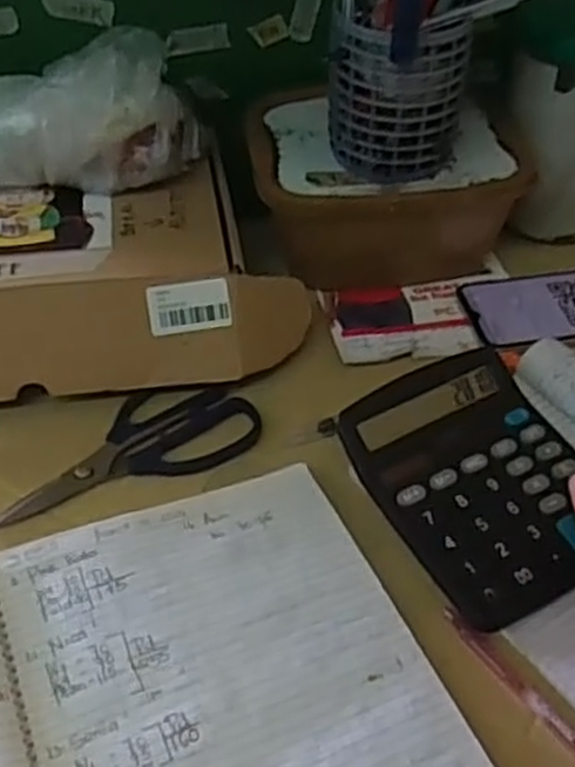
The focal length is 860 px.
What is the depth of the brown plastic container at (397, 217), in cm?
63.8
